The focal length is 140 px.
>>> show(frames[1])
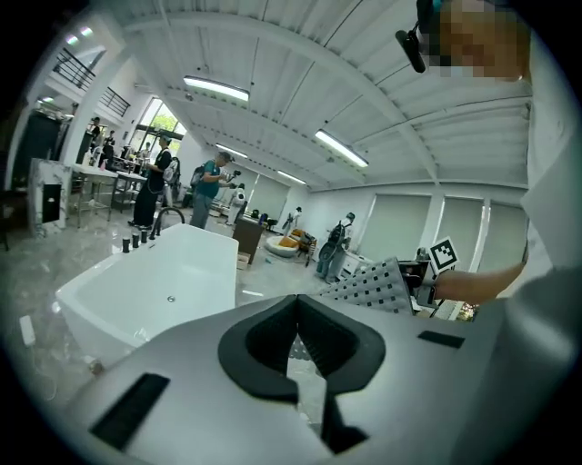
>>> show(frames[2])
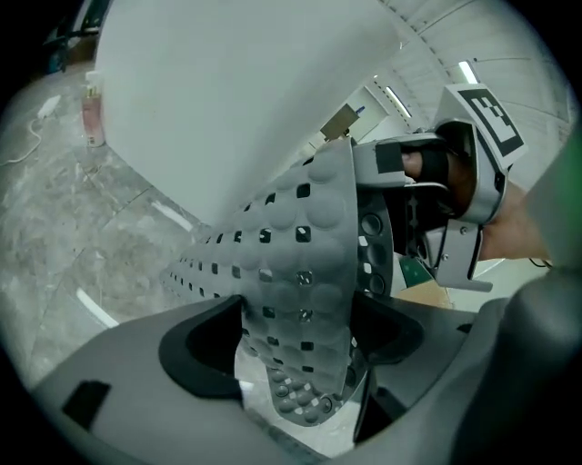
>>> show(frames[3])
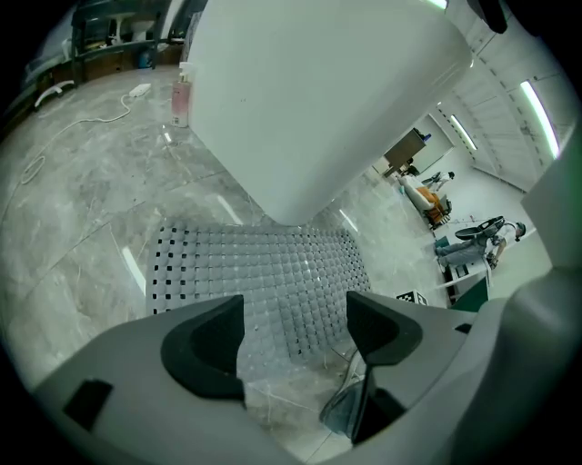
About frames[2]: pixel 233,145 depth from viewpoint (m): 0.20
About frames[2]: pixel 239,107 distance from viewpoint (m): 0.15
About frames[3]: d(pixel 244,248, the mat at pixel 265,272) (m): 0.08
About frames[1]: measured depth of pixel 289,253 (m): 3.34
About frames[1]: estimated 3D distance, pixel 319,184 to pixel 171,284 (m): 4.80
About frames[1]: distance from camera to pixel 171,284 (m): 0.64
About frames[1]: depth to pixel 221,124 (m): 3.04
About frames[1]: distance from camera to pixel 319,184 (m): 4.67
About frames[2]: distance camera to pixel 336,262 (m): 0.08
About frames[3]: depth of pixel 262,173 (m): 0.34
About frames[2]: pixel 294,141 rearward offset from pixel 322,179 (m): 0.10
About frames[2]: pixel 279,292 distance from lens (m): 0.09
